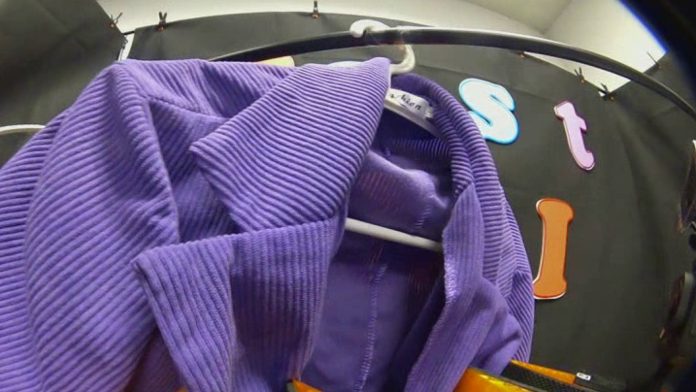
Prompt: I'd like the distance from the camera to the spot at pixel column 503, row 126.
Response: 76.2 centimeters from the camera.

Prompt: distance from camera to the spot at pixel column 354, row 146?
Response: Close to 13.5 centimeters.

Prompt: Tell me the distance between the camera and the spot at pixel column 116, row 196.
Response: Close to 8.6 centimeters.

Prompt: How much distance separates the camera from the spot at pixel column 93, row 134?
Response: Estimated at 8.6 centimeters.

